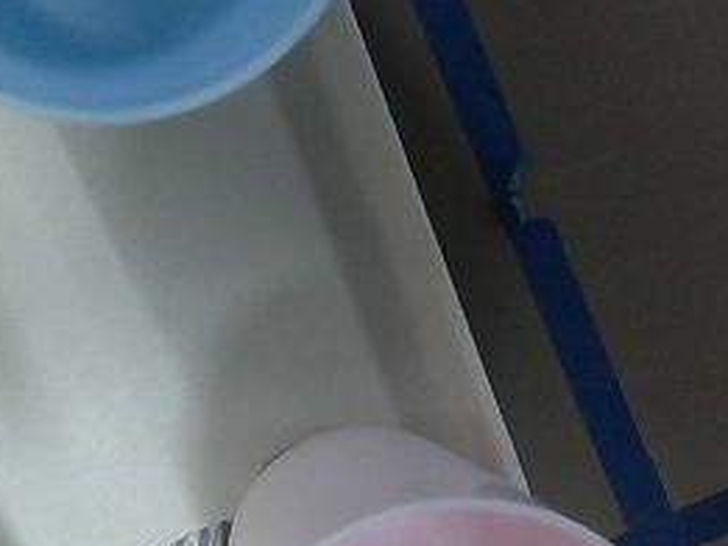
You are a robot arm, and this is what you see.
3D dist pixel (361, 321) to pixel (715, 344):
78mm
distance from camera to pixel (361, 321):
277mm
depth of pixel (715, 344):
295mm
pixel (503, 494) depth value:
219mm
estimated 3D distance, pixel (59, 210) to pixel (269, 324):
50mm
pixel (324, 371) → pixel (503, 494) length:
67mm
range to pixel (59, 210):
261mm
